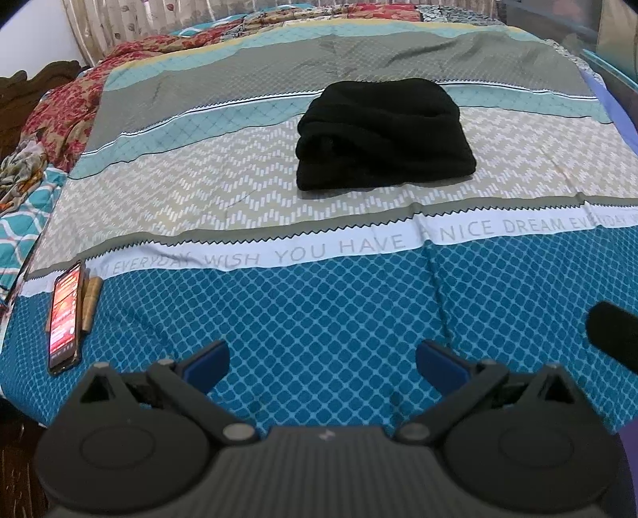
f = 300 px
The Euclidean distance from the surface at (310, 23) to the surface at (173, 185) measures 0.584 meters.
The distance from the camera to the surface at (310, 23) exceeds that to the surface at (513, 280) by 0.339 meters.
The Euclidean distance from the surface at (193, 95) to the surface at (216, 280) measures 0.502 meters.
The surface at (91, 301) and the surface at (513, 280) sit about 0.479 meters from each other.
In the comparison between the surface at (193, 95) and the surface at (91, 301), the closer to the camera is the surface at (91, 301).
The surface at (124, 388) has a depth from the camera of 0.068 meters.
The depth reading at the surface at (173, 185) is 0.405 meters.
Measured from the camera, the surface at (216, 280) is 0.291 meters away.
